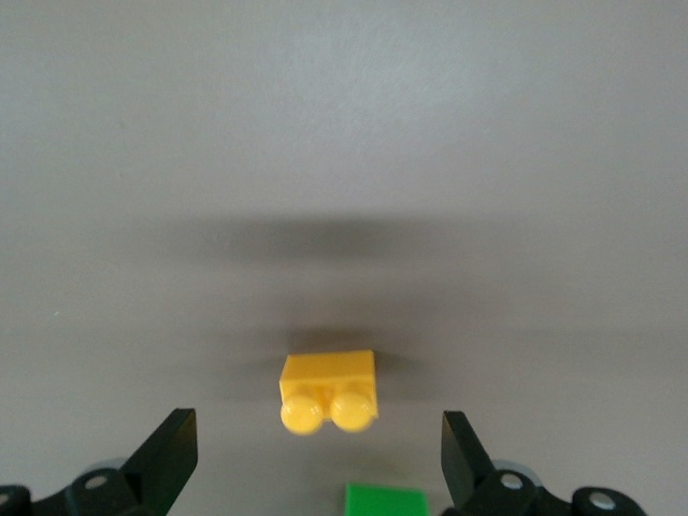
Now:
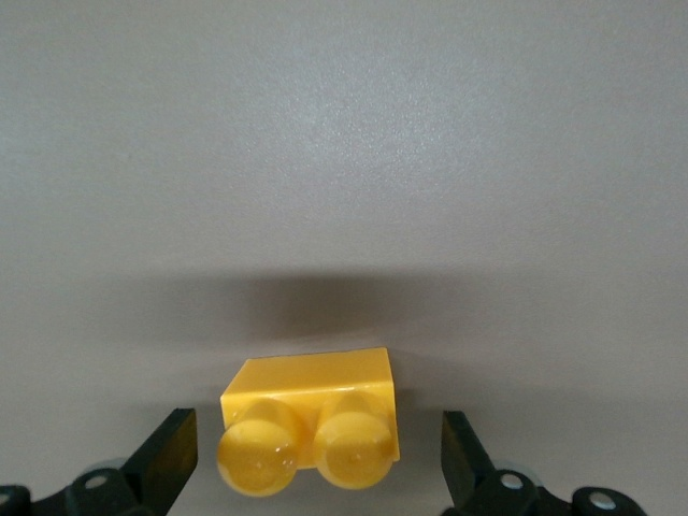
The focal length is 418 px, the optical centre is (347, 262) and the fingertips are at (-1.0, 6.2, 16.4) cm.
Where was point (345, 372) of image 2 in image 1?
[347, 367]
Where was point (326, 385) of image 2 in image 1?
[336, 376]
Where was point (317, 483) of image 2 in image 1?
[334, 428]
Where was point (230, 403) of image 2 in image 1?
[284, 385]
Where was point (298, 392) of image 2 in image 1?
[321, 380]
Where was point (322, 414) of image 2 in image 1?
[334, 391]
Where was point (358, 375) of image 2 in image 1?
[354, 370]
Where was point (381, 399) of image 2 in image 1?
[367, 384]
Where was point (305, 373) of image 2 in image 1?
[324, 367]
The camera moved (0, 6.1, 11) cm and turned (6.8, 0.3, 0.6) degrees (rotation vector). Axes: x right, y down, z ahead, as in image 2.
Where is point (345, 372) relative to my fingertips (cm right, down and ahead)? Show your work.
In image 1: (347, 367)
Lens distortion: small
With the camera's turn undone = (347, 367) rotated by (-6.8, -0.3, -0.6) degrees = (346, 422)
Shift in y = 422 - 372 = 50 px
Pixels from centre = 422 - 262 = 160 px
Depth = (focal length × move down - pixels from centre × move ahead) / shift = (418 × 6.1 - 160 × 11) / 50 = (2549.8 - 1760) / 50 = 789.8 / 50 = 15.8 cm
Right of the camera = (x - centre x) × depth / focal length = (345 - 347) × 15.8 / 418 = -0.1 cm
Down from the camera = (y - centre y) × depth / focal length = (372 - 262) × 15.8 / 418 = 4.2 cm
Offset = (right, down, depth) - fingertips = (-0.1, 4.2, 15.8) - (-1.0, 6.2, 16.4) = (0.9, -2.0, -0.6) cm
Between the fingers? no
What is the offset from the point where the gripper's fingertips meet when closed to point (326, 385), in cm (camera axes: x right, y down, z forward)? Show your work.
In image 1: (336, 376)
Lens distortion: small
With the camera's turn undone = (336, 376) rotated by (-6.8, -0.3, -0.6) degrees = (335, 431)
Shift in y = 431 - 385 = 46 px
Pixels from centre = 431 - 262 = 169 px
Depth = (focal length × move down - pixels from centre × move ahead) / shift = (418 × 6.1 - 169 × 11) / 46 = (2549.8 - 1859) / 46 = 690.8 / 46 = 15.0 cm
Right of the camera = (x - centre x) × depth / focal length = (326 - 347) × 15.0 / 418 = -0.8 cm
Down from the camera = (y - centre y) × depth / focal length = (385 - 262) × 15.0 / 418 = 4.4 cm
Offset = (right, down, depth) - fingertips = (-0.8, 4.4, 15.0) - (-1.0, 6.2, 16.4) = (0.2, -1.8, -1.4) cm
Between the fingers? no
